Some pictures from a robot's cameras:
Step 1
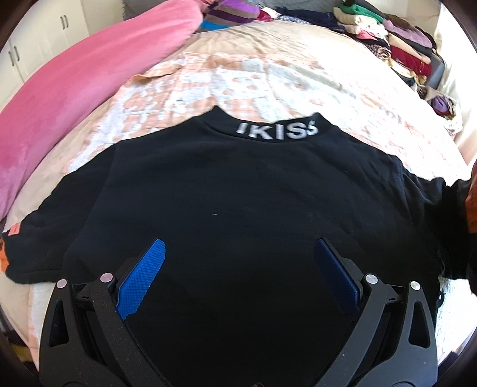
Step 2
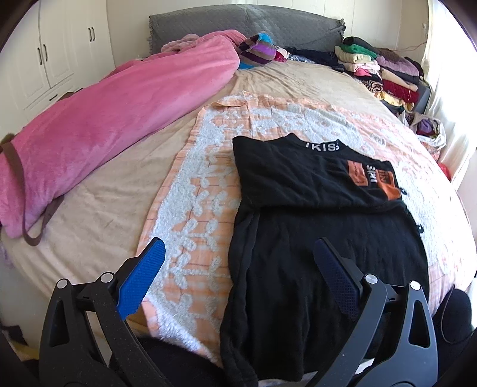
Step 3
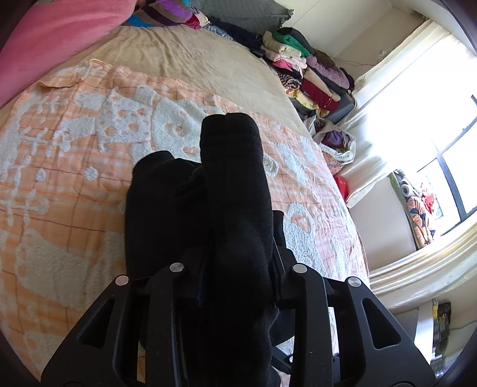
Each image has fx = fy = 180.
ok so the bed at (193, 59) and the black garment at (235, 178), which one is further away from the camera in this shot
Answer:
The bed.
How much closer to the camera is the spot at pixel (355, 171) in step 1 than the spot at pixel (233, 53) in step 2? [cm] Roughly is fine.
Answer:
59 centimetres.
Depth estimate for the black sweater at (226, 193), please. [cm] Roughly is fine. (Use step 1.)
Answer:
Approx. 16 centimetres.
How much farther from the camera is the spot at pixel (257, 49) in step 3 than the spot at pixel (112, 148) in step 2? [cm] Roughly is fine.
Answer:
80 centimetres.
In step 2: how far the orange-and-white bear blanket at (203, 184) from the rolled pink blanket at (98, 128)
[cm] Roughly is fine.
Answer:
Approx. 30 centimetres.
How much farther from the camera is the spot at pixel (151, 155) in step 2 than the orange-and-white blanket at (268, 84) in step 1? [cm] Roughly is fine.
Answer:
10 centimetres.
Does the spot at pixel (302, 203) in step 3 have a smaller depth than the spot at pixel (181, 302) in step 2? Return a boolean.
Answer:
False
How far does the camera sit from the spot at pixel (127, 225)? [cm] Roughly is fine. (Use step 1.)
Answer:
Approx. 14 centimetres.
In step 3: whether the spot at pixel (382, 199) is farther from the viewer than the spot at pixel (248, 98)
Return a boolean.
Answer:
True
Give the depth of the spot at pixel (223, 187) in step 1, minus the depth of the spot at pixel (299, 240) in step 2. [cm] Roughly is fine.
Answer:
-8 centimetres.
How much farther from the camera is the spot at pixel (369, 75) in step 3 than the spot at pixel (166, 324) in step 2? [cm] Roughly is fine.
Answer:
115 centimetres.
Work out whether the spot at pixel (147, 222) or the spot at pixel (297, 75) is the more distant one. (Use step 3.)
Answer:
The spot at pixel (297, 75).
